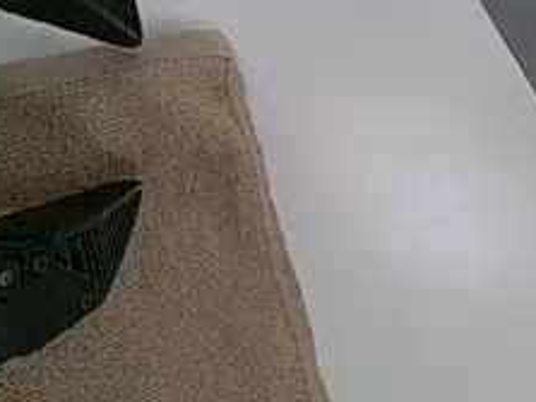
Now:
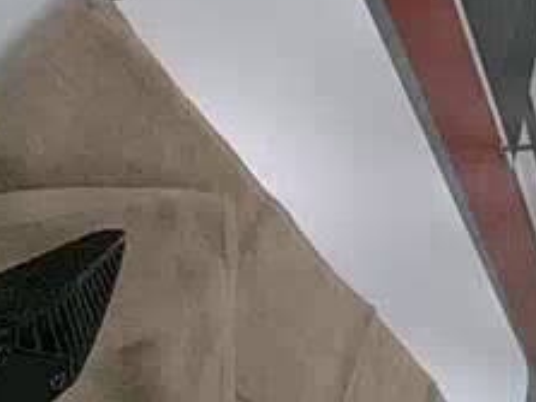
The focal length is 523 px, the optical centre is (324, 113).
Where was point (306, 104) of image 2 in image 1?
[322, 152]
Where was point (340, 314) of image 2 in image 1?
out of view
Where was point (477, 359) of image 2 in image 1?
out of view
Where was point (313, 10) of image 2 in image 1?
out of view
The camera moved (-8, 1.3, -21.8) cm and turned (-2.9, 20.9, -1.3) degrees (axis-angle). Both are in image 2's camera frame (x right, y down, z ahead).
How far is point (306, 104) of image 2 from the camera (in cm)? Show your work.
Match in image 1: (322, 152)
Lens distortion: small
Without the rotation = (322, 152) rotated by (2.9, -20.9, 1.3) degrees = (122, 125)
Disparity in x = 122 − 306 = -184 px
Pixels from centre = 122 − 324 = -202 px
Depth = (focal length × move right − pixels from centre × move ahead) / disparity = (523 × (-8) − (-202) × (-21.8)) / (-184) = (-4184 − 4403.6) / (-184) = -8587.6 / (-184) = 46.7 cm
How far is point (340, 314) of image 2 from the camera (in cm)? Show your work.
Match in image 1: out of view, so can't triangulate
Depth by eye ≈ 46.6 cm
